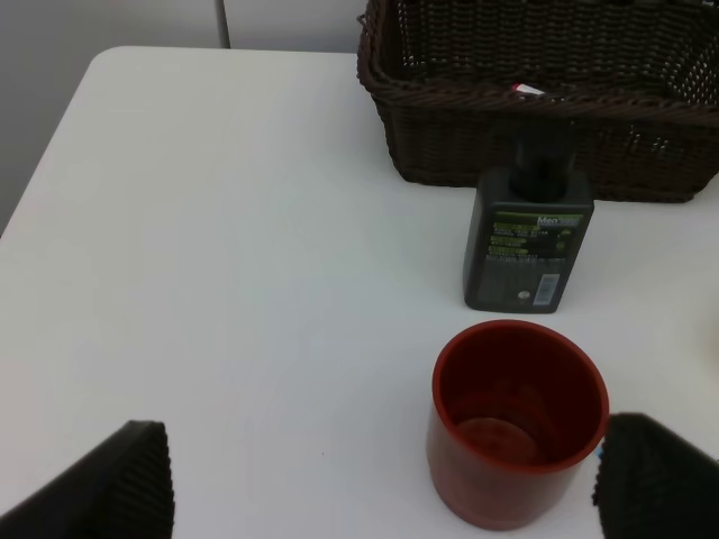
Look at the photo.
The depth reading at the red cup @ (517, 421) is 390 millimeters.
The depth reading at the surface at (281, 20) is 667 millimeters.
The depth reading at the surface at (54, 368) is 421 millimeters.
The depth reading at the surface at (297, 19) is 665 millimeters.
